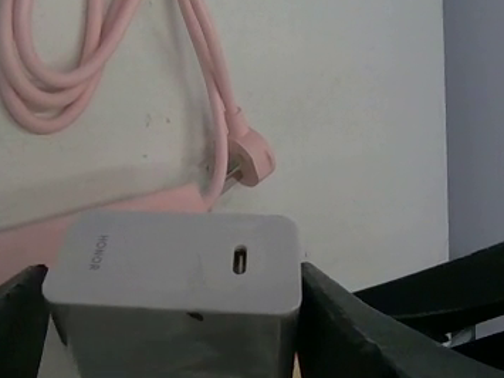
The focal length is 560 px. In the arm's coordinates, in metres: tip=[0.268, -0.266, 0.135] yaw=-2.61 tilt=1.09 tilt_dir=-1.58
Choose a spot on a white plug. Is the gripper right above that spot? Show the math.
White plug: pixel (171, 306)
Going straight down, the gripper lands at: (16, 249)
Error right in the image ≈ -0.024 m (measured in the arm's xy plane; from this camera angle, the point appears right of the landing spot)
Error up in the image ≈ -0.001 m
Image right, in the arm's axes = (cos(yaw), sin(yaw)) = (cos(-2.61), sin(-2.61)) = (-0.862, -0.507)
Image up, in the arm's axes = (-sin(yaw), cos(yaw)) = (0.507, -0.862)
Move = error right * image right + error up * image up = -0.024 * (-0.862, -0.507) + (-0.001) * (0.507, -0.862) = (0.020, 0.013) m
Goal = tip + move = (0.268, -0.266) + (0.020, 0.013) = (0.288, -0.253) m
Distance to move = sqrt(0.020^2 + 0.013^2) = 0.024 m
Lined up (within 0.02 m)? 0.024 >= 0.02, so no
